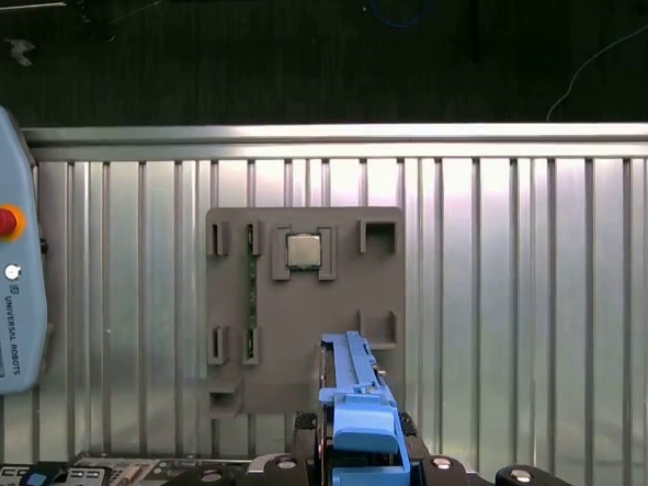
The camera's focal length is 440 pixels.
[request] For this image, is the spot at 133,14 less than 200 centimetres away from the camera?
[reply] Yes.
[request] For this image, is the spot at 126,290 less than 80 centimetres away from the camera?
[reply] Yes.
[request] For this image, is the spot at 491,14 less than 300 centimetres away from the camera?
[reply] Yes.
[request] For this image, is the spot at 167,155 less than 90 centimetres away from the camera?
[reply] Yes.
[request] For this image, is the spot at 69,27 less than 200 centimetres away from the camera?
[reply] Yes.
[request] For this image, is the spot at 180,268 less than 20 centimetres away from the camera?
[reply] No.
